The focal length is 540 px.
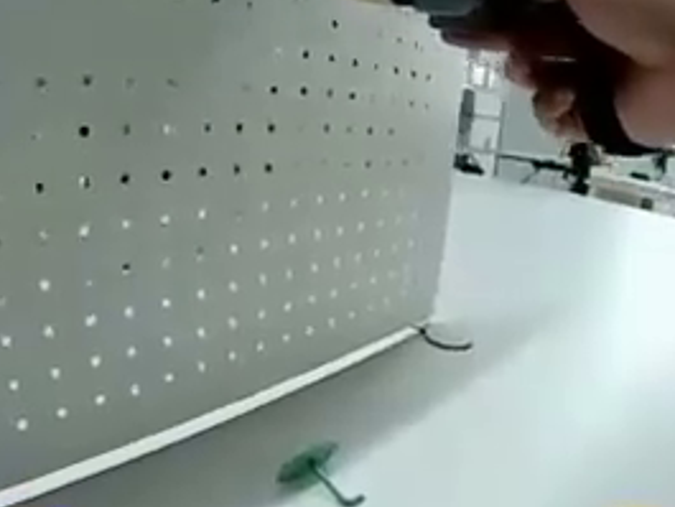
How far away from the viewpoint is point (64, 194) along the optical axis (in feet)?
0.817

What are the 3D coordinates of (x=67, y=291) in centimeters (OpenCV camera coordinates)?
(-14.4, 1.9, 26.3)

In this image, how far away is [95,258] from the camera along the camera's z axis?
0.272m

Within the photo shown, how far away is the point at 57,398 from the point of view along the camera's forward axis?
0.269 m

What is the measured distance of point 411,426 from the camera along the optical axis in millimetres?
389

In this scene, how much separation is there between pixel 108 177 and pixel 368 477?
240 millimetres

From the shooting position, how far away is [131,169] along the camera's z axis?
275mm

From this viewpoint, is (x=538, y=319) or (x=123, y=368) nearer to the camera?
(x=123, y=368)

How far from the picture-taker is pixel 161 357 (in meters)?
0.321

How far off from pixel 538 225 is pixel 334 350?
2.981ft

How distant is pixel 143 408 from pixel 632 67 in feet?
1.090

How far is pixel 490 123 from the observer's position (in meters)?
4.611

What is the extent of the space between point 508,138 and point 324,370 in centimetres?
483.9

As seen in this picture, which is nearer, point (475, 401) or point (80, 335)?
point (80, 335)

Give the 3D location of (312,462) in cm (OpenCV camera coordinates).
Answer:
(-1.6, 13.0, 31.9)

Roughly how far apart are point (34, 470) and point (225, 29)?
0.932 ft

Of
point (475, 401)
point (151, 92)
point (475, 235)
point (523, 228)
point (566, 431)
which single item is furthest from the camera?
point (523, 228)

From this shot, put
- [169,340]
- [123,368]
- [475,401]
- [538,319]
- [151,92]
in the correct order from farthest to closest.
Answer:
1. [538,319]
2. [475,401]
3. [169,340]
4. [123,368]
5. [151,92]

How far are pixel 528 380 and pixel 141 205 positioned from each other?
36.8cm

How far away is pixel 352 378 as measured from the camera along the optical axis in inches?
17.84

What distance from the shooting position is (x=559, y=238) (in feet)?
3.591

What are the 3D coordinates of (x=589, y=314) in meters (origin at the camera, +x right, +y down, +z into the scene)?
(0.329, 0.078, 0.648)

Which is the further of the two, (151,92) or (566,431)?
(566,431)
